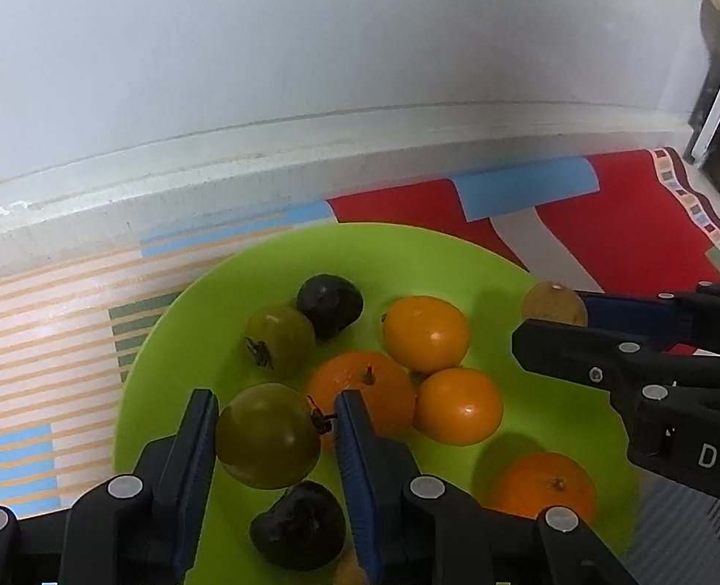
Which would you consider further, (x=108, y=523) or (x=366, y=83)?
(x=366, y=83)

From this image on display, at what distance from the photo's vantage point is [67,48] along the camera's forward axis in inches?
5.46

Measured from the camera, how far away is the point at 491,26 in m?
0.23

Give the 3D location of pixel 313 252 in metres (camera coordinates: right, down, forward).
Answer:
(-0.023, -0.020, 0.219)

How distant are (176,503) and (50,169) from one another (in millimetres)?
184

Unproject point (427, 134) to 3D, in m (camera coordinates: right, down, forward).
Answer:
(0.044, -0.096, 0.265)

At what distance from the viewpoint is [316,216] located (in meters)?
0.24

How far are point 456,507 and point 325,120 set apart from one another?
8.29 inches

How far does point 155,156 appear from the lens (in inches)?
7.82

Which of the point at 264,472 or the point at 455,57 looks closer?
the point at 264,472

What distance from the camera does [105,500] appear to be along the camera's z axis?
62 millimetres

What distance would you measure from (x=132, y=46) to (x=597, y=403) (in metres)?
0.26

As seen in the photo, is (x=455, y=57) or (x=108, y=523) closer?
(x=108, y=523)

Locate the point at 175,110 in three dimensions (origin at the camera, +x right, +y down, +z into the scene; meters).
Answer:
(-0.084, -0.087, 0.188)

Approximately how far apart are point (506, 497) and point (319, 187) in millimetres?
181

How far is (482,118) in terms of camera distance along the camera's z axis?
11.12 inches

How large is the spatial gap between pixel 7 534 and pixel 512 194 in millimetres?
317

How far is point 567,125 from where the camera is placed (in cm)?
32.1

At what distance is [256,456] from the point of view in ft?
0.33

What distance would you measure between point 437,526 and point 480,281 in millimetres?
172

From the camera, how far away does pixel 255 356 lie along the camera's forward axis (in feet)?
0.57

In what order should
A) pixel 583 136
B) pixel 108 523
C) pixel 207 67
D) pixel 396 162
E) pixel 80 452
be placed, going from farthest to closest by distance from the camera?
1. pixel 583 136
2. pixel 396 162
3. pixel 207 67
4. pixel 80 452
5. pixel 108 523

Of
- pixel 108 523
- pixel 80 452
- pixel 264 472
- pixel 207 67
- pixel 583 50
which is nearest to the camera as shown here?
pixel 108 523
